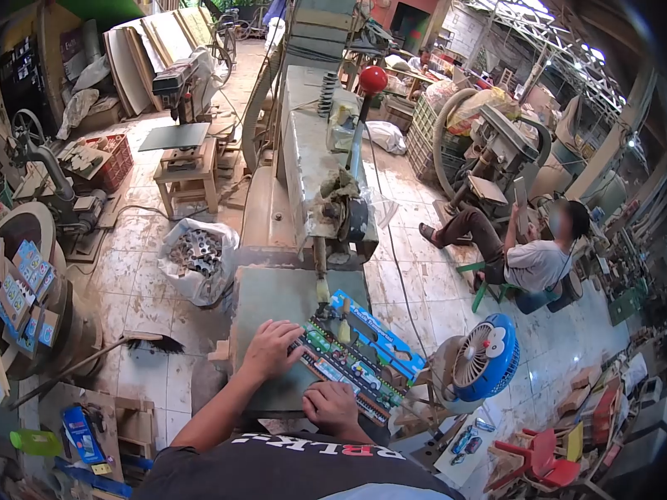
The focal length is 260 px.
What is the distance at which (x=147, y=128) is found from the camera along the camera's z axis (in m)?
1.957

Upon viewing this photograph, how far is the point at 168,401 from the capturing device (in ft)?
2.887

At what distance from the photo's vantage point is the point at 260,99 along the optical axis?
3.594 ft

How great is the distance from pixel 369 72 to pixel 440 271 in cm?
169.7

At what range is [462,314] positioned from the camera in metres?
1.553

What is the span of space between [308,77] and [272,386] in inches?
33.99

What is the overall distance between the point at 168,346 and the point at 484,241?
1.897 m

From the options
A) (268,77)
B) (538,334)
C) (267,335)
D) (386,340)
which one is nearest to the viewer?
(267,335)

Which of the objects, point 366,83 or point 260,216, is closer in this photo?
point 366,83

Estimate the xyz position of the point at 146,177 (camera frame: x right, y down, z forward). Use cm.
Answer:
(-145.5, -58.3, 157.1)

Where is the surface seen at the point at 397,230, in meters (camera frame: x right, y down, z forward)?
(0.455, -0.139, 1.802)

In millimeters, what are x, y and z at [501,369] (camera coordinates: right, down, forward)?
(394, 271, 455)

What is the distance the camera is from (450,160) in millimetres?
2154

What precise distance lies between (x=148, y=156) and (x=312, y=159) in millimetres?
2152

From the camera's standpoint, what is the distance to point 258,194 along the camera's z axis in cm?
104.3

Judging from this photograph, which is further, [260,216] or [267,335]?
[260,216]

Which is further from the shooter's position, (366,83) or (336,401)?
(336,401)

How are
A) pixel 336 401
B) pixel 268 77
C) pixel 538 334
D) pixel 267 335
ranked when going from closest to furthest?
pixel 336 401 → pixel 267 335 → pixel 268 77 → pixel 538 334

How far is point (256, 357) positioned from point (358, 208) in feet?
1.293

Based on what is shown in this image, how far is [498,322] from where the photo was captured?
0.554 meters

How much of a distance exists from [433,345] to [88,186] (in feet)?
8.348

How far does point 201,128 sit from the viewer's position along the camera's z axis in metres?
1.158

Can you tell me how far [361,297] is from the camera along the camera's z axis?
683 mm
